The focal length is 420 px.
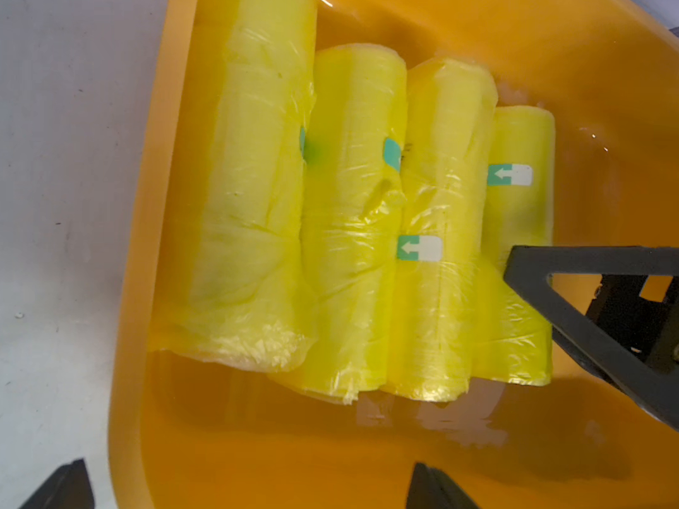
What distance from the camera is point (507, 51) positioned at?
265 mm

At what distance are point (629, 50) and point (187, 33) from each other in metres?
0.26

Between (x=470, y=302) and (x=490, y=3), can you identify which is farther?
(x=490, y=3)

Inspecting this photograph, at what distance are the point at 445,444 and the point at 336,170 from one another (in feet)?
0.53

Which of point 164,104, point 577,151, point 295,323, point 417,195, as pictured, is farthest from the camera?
point 577,151

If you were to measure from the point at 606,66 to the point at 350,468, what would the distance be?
10.20 inches

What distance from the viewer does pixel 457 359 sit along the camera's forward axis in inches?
7.36

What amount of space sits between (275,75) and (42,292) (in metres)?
0.11

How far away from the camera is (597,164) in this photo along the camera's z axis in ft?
1.12

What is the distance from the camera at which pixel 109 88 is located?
0.527ft

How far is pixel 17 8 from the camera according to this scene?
0.14 meters

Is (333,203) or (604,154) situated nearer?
(333,203)

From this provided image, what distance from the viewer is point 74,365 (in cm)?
14.8

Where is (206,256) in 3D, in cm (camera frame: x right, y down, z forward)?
(-4.2, 0.1, 12.6)

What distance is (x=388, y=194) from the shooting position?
166 mm

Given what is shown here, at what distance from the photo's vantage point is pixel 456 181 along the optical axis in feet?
0.63

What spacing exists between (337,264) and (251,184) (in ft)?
0.14

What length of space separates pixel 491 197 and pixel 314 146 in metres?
0.10

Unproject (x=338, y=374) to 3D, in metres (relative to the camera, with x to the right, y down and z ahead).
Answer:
(-0.001, 0.040, 0.155)

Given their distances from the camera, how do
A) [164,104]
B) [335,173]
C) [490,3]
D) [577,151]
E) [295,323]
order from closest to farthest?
[164,104], [295,323], [335,173], [490,3], [577,151]

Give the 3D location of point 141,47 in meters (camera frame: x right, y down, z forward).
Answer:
(-0.085, -0.082, 0.169)

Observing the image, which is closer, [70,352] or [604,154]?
[70,352]

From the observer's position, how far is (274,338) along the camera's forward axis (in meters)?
0.14
